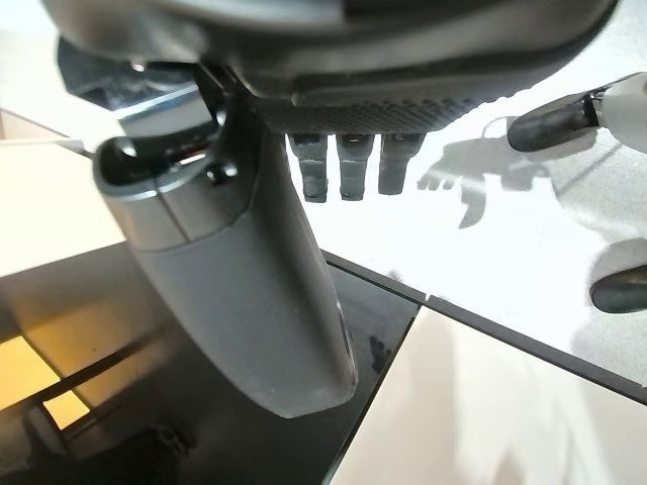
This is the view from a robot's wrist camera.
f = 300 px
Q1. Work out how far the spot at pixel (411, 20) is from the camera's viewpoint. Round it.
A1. Approximately 4 cm

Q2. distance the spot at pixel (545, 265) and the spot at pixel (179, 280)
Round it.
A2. Approximately 69 cm

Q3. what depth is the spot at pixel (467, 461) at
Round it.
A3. Approximately 41 cm

